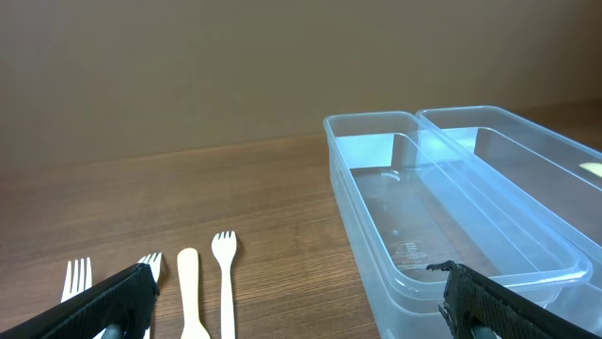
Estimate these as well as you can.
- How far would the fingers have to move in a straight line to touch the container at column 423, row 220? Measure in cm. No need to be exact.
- I estimate 33 cm.
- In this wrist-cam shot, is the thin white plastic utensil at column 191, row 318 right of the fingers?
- No
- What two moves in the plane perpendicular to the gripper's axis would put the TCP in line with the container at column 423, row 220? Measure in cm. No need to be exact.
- Move 15 cm right and 15 cm down.
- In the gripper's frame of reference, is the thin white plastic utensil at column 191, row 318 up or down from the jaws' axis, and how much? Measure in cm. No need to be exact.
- Move 17 cm down.
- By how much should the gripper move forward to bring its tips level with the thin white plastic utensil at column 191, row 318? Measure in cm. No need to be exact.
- I'd say 12 cm.
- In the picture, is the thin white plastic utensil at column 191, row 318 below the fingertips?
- Yes.
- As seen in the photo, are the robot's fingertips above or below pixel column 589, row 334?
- In the photo, the robot's fingertips are above pixel column 589, row 334.
